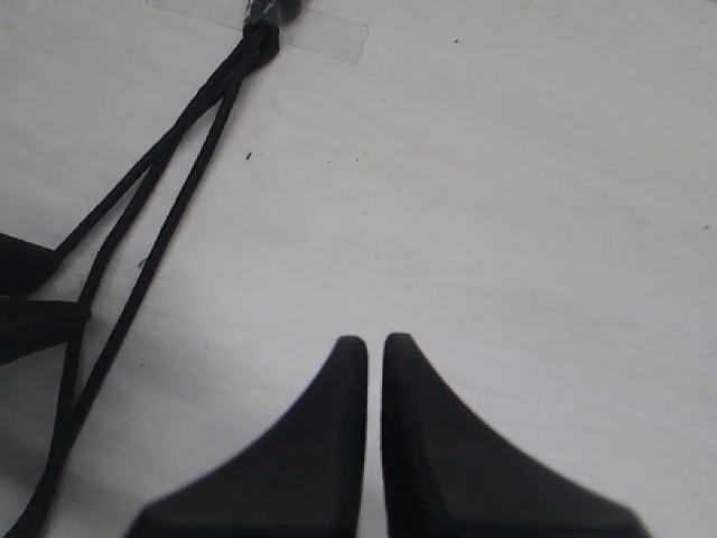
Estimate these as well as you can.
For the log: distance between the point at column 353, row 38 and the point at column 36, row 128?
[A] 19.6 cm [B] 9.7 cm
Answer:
A
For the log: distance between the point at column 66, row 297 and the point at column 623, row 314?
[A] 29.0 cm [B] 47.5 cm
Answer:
A
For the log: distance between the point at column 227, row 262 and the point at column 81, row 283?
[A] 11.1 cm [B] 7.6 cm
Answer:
B
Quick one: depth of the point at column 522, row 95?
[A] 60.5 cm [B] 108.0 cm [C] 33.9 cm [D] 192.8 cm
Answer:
C
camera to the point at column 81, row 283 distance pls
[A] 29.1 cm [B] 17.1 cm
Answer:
A
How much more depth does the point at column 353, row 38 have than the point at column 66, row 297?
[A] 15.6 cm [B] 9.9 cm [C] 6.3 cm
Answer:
C
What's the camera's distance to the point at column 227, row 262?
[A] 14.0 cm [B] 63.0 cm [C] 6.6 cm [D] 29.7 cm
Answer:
D
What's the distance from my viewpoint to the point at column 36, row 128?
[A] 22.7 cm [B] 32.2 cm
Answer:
B
